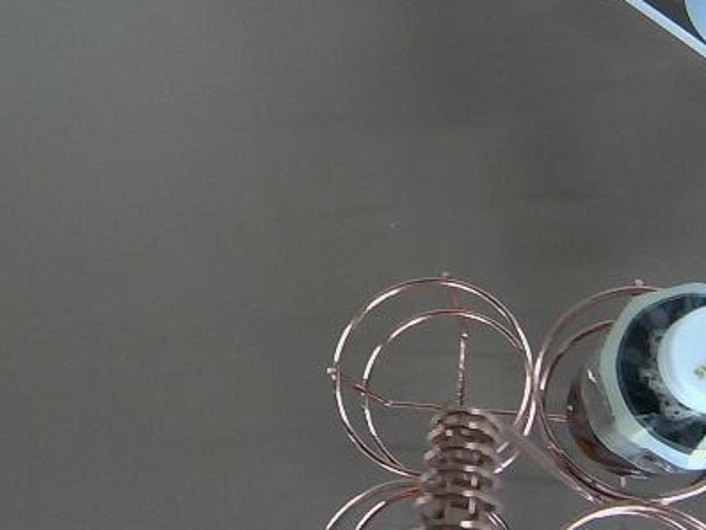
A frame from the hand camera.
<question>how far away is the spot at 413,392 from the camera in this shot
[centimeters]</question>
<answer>That's 51.8 cm.</answer>
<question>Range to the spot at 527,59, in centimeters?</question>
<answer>50.5 cm.</answer>
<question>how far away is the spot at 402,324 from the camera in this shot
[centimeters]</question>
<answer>Estimated at 52.0 cm.</answer>
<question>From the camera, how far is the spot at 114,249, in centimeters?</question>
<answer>Depth: 56.9 cm.</answer>
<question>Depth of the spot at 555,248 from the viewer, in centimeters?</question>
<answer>49.9 cm.</answer>
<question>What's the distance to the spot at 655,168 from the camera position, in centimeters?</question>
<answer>It's about 48.6 cm away.</answer>
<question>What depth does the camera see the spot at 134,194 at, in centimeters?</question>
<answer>The camera is 56.7 cm from the spot at 134,194.</answer>
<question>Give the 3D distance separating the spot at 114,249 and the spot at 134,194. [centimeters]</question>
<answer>Roughly 4.0 cm in a straight line.</answer>
